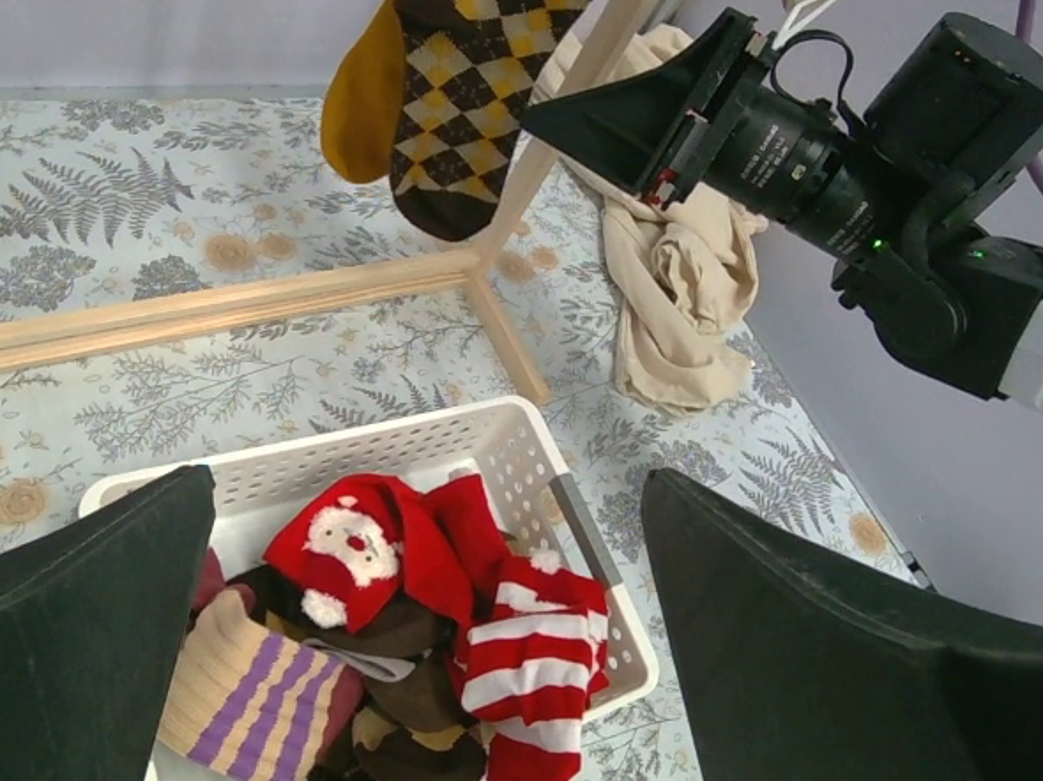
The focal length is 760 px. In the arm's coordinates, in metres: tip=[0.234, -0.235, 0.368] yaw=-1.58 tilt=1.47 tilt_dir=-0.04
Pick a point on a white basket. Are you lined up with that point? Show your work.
White basket: pixel (485, 439)
Going straight down, the gripper lands at: (238, 728)
Offset right in the image ≈ 0.152 m
Offset up in the image ≈ 0.213 m
Image right, in the arm's axes = (cos(yaw), sin(yaw)) = (cos(-1.58), sin(-1.58)) = (-0.009, -1.000)
Image up, in the arm's axes = (-sin(yaw), cos(yaw)) = (1.000, -0.009)
Move = offset right * image right + offset up * image up = 0.152 * (-0.009, -1.000) + 0.213 * (1.000, -0.009) = (0.212, -0.154) m
New position = tip + move = (0.234, -0.235) + (0.212, -0.154) = (0.446, -0.389) m
Length of the move = sqrt(0.212^2 + (-0.154)^2) = 0.262 m
Lined up (within 0.02 m)? 0.262 >= 0.02, so no
